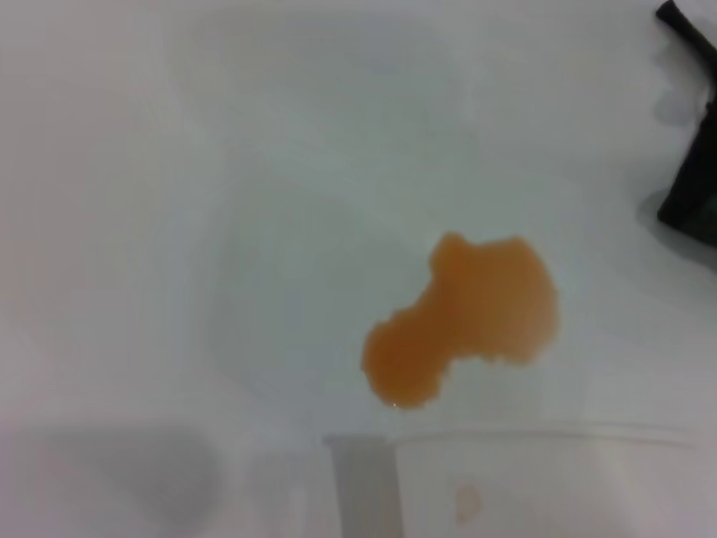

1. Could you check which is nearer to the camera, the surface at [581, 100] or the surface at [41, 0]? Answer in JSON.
{"value": "surface at [41, 0]"}
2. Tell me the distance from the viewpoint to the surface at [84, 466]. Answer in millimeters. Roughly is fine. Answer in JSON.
{"value_mm": 200}
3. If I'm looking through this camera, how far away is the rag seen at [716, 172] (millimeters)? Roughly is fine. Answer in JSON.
{"value_mm": 295}
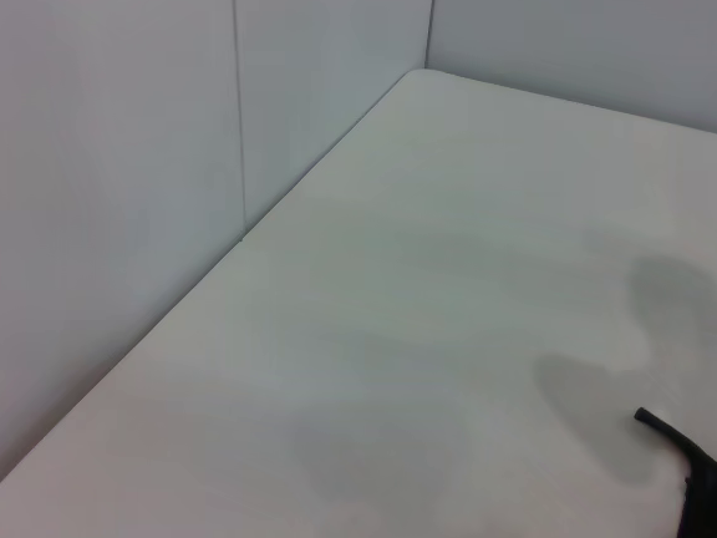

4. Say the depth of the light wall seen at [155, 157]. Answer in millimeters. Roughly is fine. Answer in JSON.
{"value_mm": 472}
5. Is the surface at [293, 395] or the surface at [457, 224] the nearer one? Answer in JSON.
{"value": "surface at [293, 395]"}
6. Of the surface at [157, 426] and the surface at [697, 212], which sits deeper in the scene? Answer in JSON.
{"value": "surface at [697, 212]"}
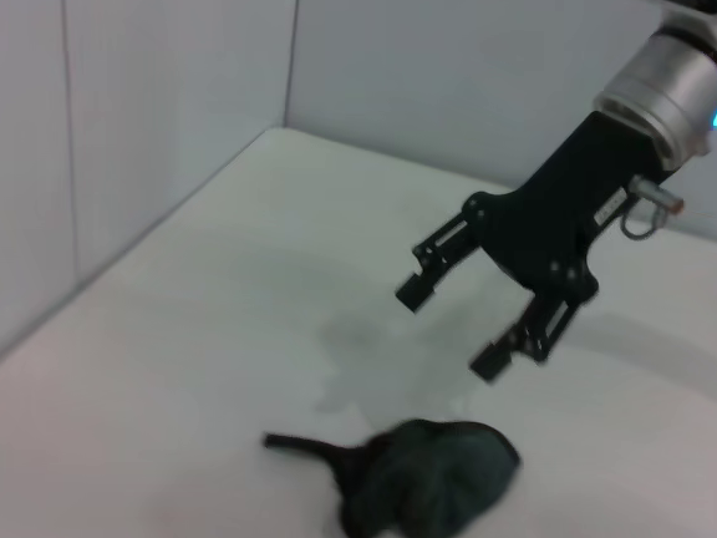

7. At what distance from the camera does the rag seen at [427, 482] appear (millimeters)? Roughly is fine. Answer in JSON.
{"value_mm": 427}
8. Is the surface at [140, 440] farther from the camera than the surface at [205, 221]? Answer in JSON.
{"value": false}
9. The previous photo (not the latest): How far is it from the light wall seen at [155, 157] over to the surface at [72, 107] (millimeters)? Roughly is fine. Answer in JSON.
{"value_mm": 82}
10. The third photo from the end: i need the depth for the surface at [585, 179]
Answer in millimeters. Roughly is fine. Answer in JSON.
{"value_mm": 287}
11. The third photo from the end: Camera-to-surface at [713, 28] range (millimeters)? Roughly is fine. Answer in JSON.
{"value_mm": 344}
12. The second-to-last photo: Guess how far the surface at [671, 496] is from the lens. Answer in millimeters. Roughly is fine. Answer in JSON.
{"value_mm": 442}
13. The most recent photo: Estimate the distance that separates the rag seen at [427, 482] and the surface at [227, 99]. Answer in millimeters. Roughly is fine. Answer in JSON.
{"value_mm": 443}
